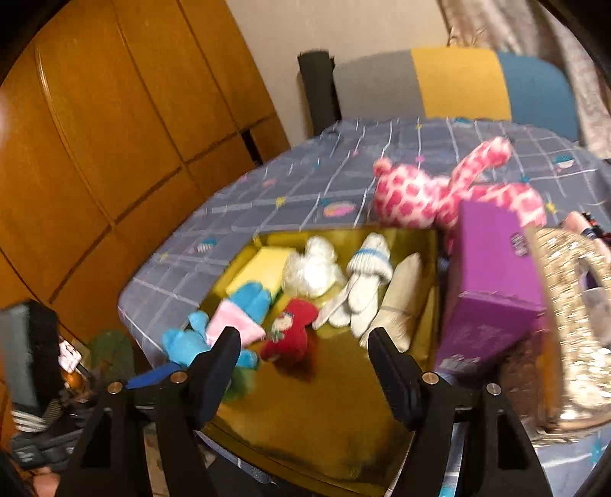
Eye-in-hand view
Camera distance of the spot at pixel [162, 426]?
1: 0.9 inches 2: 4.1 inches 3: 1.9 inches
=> 3
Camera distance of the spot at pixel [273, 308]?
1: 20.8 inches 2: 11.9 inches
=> 2
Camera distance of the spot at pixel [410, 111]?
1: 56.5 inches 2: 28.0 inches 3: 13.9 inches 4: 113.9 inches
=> 2
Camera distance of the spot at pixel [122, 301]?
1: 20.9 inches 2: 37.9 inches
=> 1
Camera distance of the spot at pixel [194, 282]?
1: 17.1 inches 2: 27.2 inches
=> 1
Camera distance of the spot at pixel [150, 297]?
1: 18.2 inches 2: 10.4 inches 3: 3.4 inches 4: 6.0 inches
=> 1
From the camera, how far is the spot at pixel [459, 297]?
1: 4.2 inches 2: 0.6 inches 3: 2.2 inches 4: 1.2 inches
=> 1
